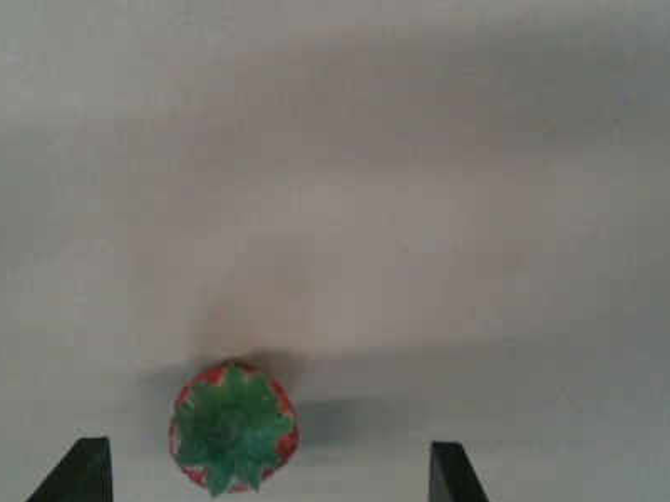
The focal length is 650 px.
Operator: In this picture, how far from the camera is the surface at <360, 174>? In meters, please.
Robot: 0.161 m
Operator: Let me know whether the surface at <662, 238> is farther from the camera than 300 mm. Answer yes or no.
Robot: no
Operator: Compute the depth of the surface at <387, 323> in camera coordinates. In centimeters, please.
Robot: 17.8 cm
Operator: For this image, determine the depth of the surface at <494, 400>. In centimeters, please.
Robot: 19.0 cm
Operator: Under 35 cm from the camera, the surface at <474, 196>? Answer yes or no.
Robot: yes
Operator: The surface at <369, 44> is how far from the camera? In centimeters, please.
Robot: 14.9 cm
